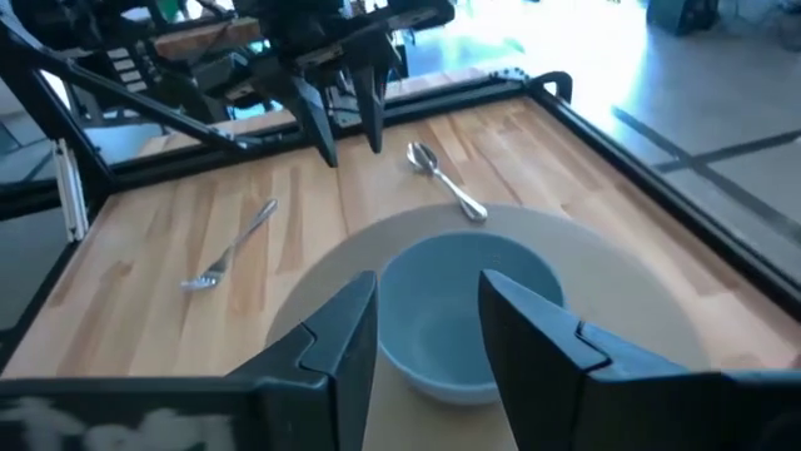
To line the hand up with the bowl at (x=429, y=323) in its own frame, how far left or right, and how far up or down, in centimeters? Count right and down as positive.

(1.7, 15.8)

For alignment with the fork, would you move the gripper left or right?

left

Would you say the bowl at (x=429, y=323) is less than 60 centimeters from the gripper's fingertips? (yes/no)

yes

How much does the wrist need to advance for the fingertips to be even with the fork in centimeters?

31.6

